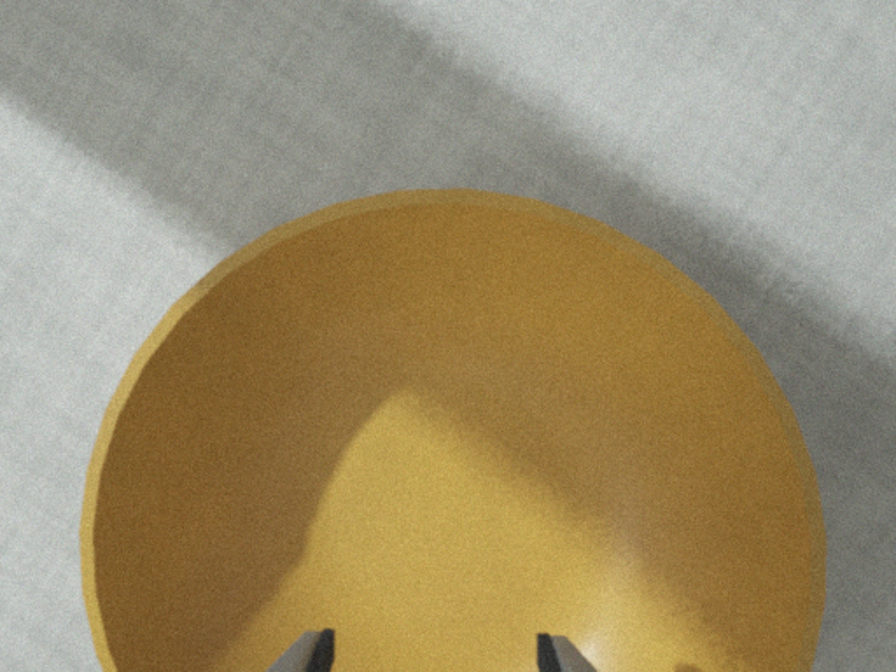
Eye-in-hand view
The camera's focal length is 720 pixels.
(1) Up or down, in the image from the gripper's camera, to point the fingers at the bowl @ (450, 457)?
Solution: up
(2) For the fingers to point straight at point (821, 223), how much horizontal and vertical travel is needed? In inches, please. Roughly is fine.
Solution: 4 to the right; 3 up
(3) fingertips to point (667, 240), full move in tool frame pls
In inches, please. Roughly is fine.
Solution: 2 to the right; 3 up; 2 forward
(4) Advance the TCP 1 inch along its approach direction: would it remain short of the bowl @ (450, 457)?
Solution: yep
